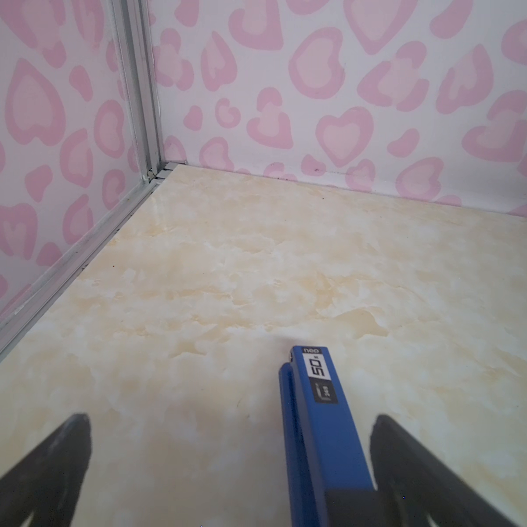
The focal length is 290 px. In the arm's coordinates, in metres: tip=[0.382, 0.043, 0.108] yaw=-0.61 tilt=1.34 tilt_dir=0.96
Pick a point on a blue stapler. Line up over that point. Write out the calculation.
Blue stapler: pixel (320, 424)
Spot straight below the gripper: (219, 515)
Error right in the image ≈ 0.050 m
Error up in the image ≈ 0.026 m
Image right, in the arm's axes = (cos(yaw), sin(yaw)) = (cos(-0.61), sin(-0.61)) = (0.820, -0.573)
Image up, in the arm's axes = (-sin(yaw), cos(yaw)) = (0.573, 0.820)
Move = error right × image right + error up × image up = 0.050 × (0.820, -0.573) + 0.026 × (0.573, 0.820) = (0.056, -0.007) m
Target = tip + move = (0.382, 0.043) + (0.056, -0.007) = (0.438, 0.036) m
Length of the move = √(0.056² + (-0.007)²) = 0.056 m
Lined up already (within 0.02 m)? 0.056 ≥ 0.02, so no
